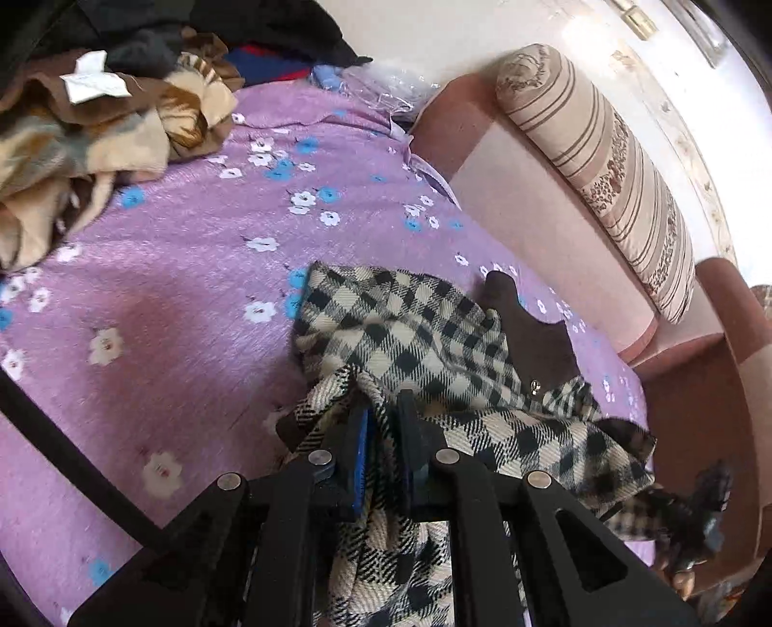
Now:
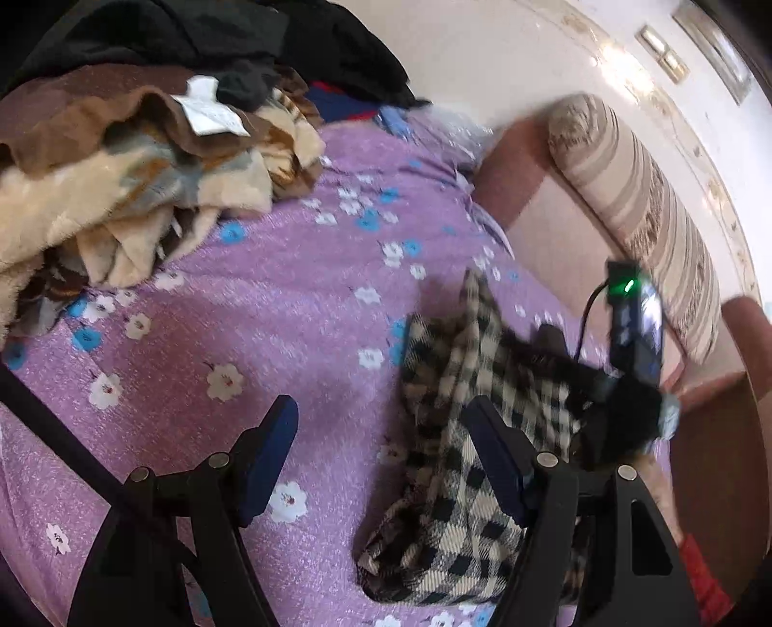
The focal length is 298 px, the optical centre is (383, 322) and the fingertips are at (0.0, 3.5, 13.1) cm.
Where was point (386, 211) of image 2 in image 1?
[302, 161]
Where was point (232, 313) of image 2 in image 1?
[118, 276]
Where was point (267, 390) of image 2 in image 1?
[144, 351]
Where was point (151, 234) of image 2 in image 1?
[44, 207]
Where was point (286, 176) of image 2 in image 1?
[190, 135]
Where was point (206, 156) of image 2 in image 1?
[91, 124]
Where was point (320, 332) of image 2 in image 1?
[203, 286]
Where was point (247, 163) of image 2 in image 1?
[137, 125]
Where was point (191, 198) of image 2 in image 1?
[81, 167]
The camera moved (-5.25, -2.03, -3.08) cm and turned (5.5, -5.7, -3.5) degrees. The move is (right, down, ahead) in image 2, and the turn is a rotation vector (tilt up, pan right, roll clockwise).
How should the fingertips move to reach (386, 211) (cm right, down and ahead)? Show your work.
Same point in image 1: (302, 161)
Lens distortion: too large to triangulate
Estimated depth: about 33.5 cm
Right of the camera: about 0.3 cm
Down from the camera: about -13.1 cm
From the fingertips = (right, down, depth) - fingertips = (0.3, -13.1, 33.5) - (0.0, 3.5, 13.1) = (0.3, -16.6, 20.4) cm
Is that point where the fingertips would close? no
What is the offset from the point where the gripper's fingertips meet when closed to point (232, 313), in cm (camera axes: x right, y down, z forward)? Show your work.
Same point in image 1: (118, 276)
Lens distortion: too large to triangulate
Estimated depth: about 18.3 cm
Right of the camera: about -10.3 cm
Down from the camera: about -0.6 cm
From the fingertips = (right, down, depth) - fingertips = (-10.3, -0.6, 18.3) - (0.0, 3.5, 13.1) = (-10.3, -4.1, 5.2) cm
Is that point where the fingertips would close? no
